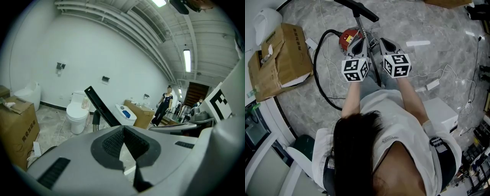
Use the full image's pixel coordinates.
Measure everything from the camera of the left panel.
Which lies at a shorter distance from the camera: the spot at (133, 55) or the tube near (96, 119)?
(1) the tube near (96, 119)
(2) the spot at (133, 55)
(1) the tube near (96, 119)
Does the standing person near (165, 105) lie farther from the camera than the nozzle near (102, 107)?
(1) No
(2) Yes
(2) Yes
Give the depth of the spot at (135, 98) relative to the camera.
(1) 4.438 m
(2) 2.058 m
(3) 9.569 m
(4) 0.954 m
(2) 2.058 m
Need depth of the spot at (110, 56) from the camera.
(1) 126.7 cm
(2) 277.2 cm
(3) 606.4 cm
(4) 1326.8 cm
(1) 126.7 cm
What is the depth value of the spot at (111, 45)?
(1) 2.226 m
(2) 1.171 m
(2) 1.171 m
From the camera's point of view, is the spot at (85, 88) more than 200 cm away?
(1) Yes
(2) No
(2) No
